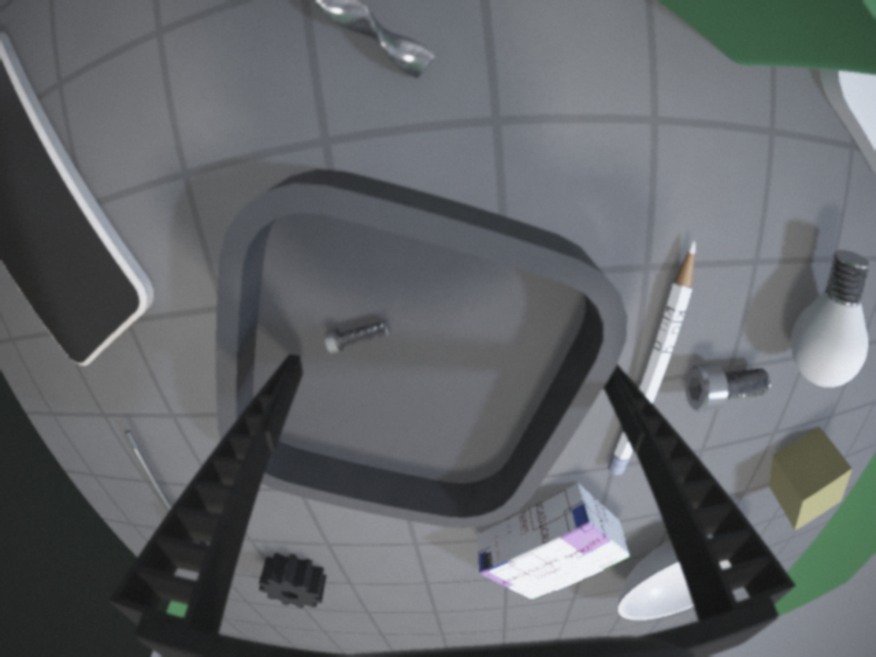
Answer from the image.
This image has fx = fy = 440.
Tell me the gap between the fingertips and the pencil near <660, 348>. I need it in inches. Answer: 3.0 in
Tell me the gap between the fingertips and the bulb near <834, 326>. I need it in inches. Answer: 5.9 in
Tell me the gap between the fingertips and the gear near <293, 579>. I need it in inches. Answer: 6.8 in
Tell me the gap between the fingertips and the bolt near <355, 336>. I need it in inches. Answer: 1.4 in
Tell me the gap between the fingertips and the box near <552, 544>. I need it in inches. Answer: 3.9 in
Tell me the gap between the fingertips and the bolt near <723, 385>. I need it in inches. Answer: 4.1 in
